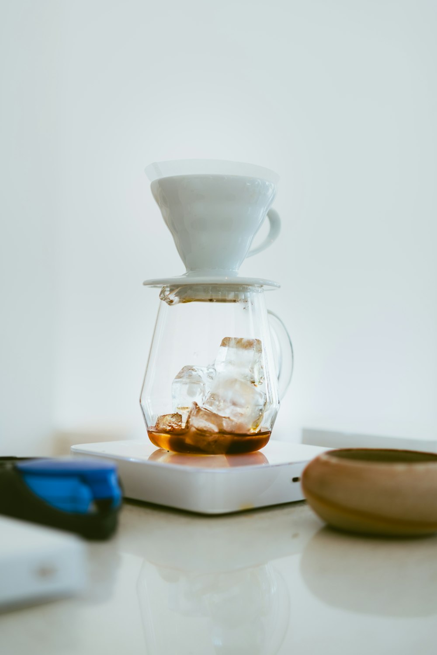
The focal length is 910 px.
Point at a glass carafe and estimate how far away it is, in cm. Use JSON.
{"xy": [215, 369], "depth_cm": 80.6}
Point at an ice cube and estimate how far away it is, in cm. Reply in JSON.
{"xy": [236, 403], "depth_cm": 77.4}
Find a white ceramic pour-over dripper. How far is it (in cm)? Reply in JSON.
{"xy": [215, 212], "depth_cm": 80.7}
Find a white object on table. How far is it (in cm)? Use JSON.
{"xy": [207, 474], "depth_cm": 68.0}
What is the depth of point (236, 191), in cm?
80.0
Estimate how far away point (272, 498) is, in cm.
71.9
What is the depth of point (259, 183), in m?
0.81
